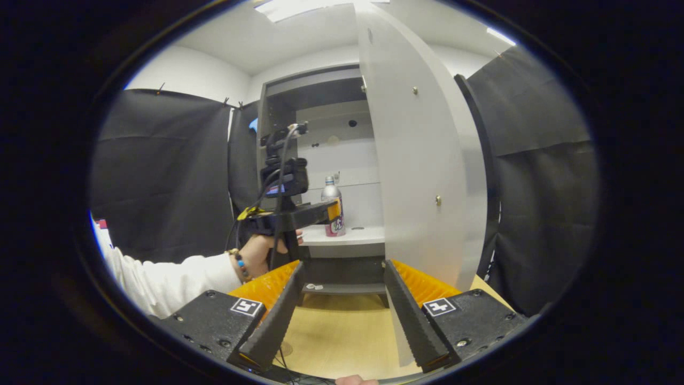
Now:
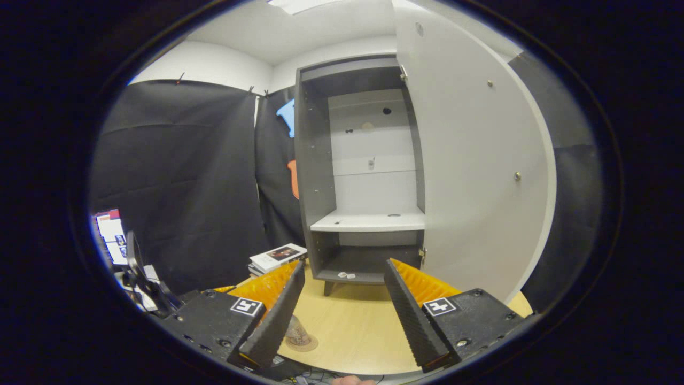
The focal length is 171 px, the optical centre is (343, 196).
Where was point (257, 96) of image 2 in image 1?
[232, 108]
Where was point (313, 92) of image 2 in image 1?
[280, 106]
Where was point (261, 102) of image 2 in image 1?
[235, 114]
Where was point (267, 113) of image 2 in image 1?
[241, 126]
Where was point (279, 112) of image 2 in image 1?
[251, 125]
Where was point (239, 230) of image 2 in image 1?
[214, 243]
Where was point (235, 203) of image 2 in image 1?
[209, 216]
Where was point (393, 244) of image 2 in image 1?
[361, 255]
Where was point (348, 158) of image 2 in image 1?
[314, 171]
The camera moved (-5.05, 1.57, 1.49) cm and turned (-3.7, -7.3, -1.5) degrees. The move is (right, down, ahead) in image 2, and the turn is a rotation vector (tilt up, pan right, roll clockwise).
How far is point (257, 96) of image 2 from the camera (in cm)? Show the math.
Match in image 1: (232, 108)
Lens distortion: too large to triangulate
Depth ≈ 98.6 cm
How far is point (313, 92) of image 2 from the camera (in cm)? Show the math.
Match in image 1: (280, 106)
Lens distortion: too large to triangulate
Depth ≈ 52.7 cm
